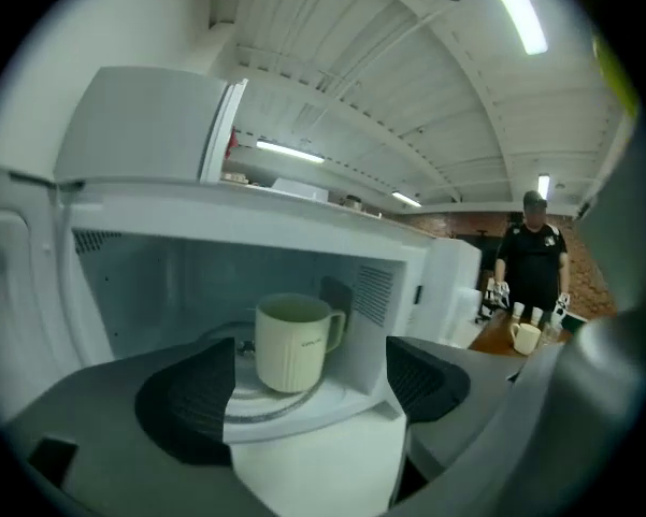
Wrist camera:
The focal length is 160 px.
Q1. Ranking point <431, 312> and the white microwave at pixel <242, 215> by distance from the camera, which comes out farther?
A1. point <431, 312>

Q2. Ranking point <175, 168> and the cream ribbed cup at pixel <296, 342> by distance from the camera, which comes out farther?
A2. point <175, 168>

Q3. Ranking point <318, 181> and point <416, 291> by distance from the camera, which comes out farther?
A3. point <318, 181>

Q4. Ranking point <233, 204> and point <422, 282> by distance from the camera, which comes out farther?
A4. point <422, 282>

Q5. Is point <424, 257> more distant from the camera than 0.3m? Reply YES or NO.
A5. NO.

